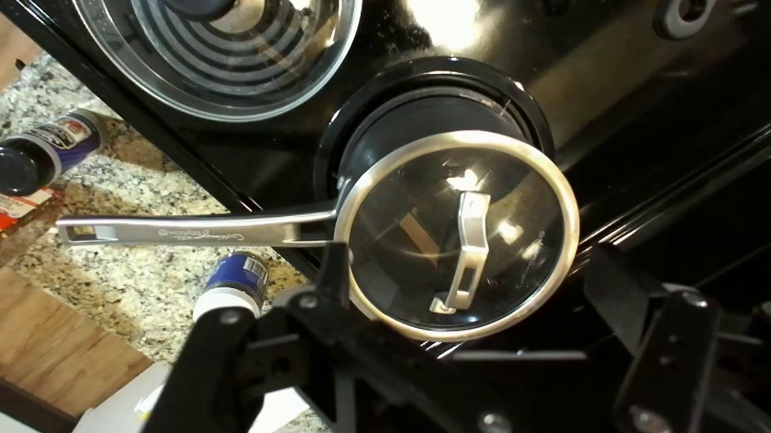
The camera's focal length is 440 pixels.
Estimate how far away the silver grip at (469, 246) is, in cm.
29.9
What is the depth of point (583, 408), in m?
0.08
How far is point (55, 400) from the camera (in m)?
1.83
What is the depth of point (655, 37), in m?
0.39
